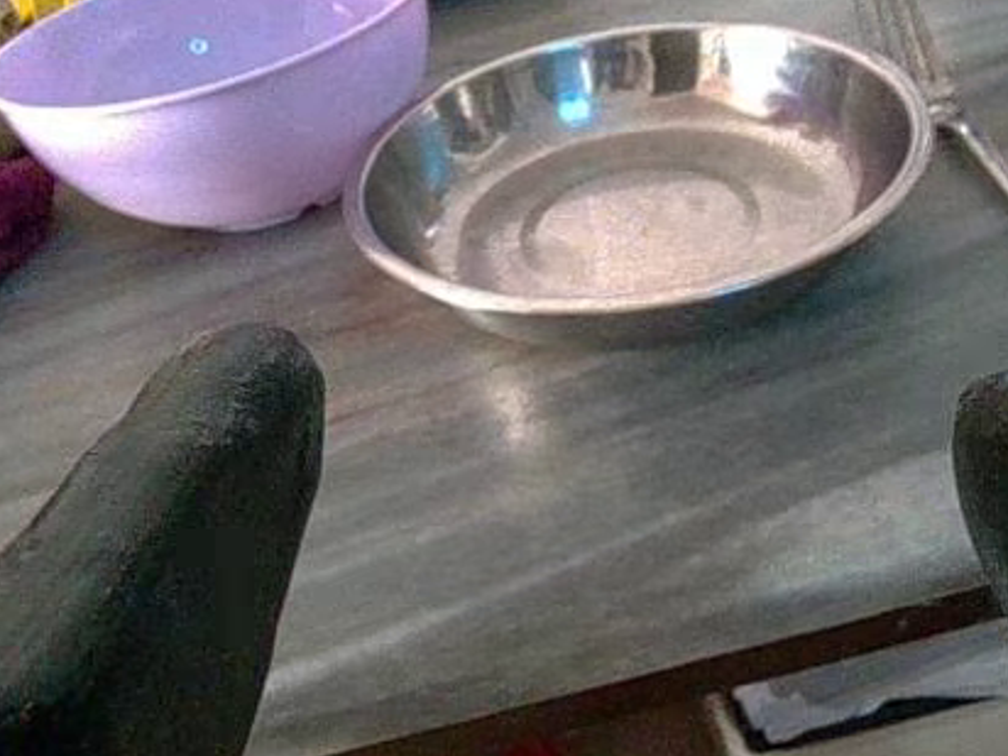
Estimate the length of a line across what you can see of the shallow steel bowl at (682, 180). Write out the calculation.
Actual size: about 14.4 cm
Edges: (349, 217), (928, 153)
Size in the image = sqrt((928 - 349)^2 + (217 - 153)^2) = 583 px
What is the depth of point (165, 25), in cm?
34.5
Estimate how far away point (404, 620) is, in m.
0.189
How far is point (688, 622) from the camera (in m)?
0.182
